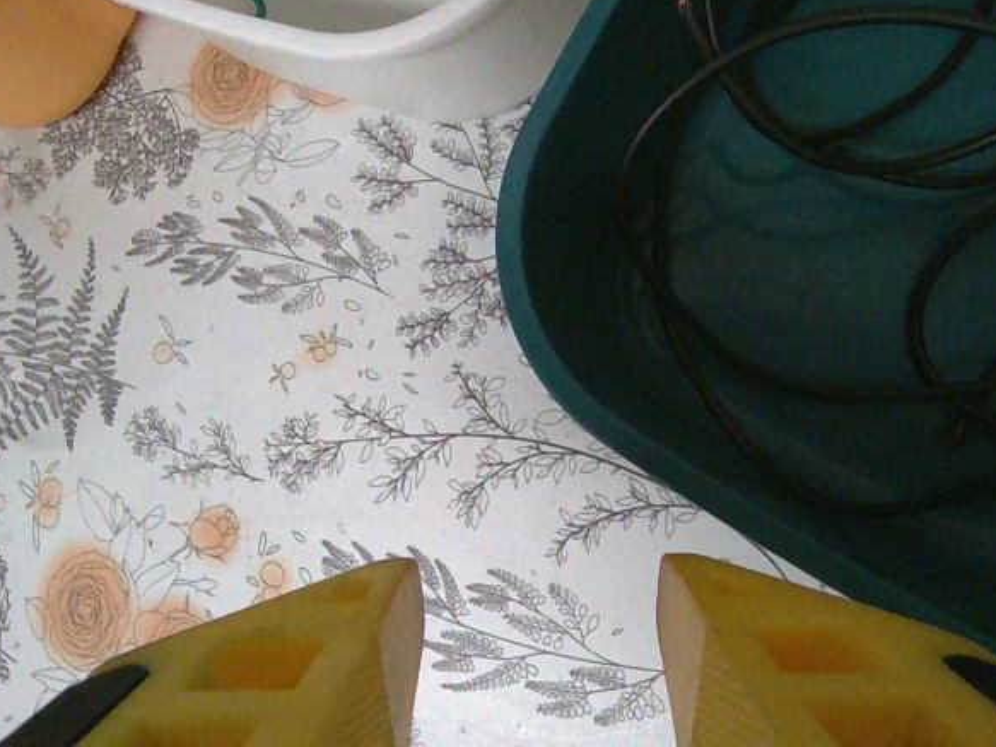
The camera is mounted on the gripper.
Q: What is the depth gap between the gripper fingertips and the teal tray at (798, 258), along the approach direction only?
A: 9.7 cm.
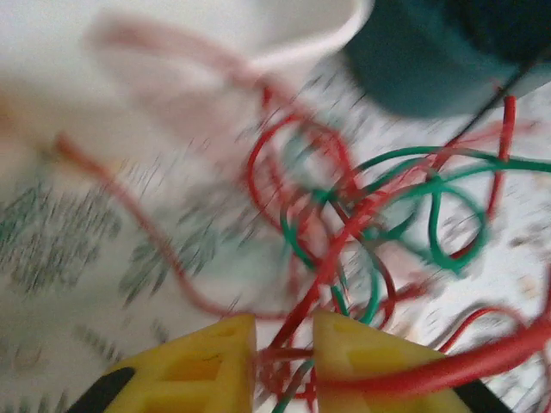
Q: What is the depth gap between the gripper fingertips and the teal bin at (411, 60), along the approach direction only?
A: 12.0 cm.
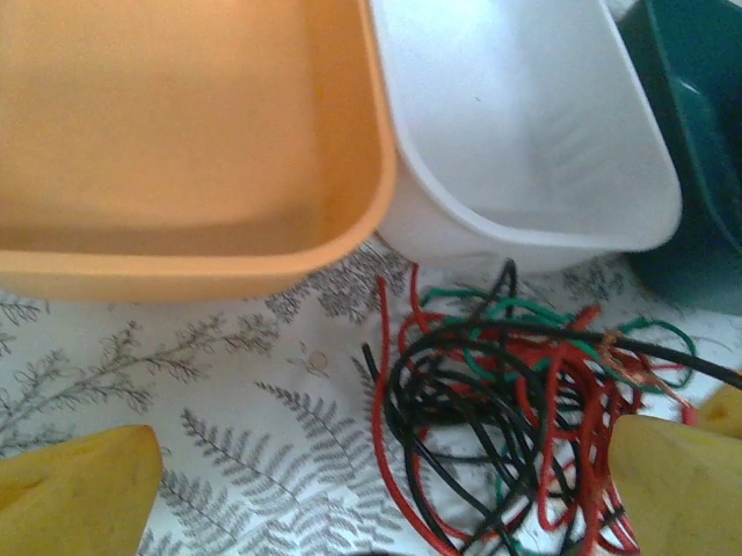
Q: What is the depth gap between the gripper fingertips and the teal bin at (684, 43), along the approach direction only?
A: 34.3 cm.
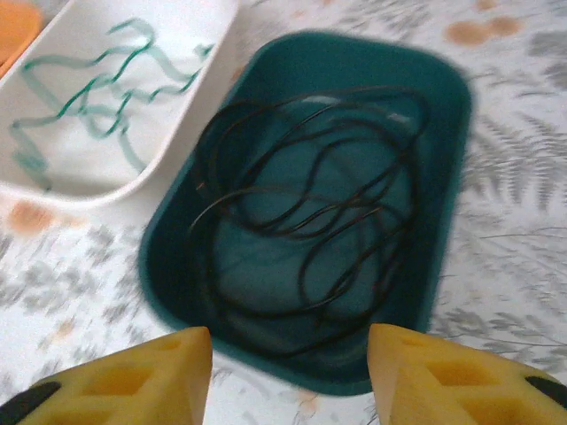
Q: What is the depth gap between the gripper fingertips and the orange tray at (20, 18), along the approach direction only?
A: 31.9 cm.
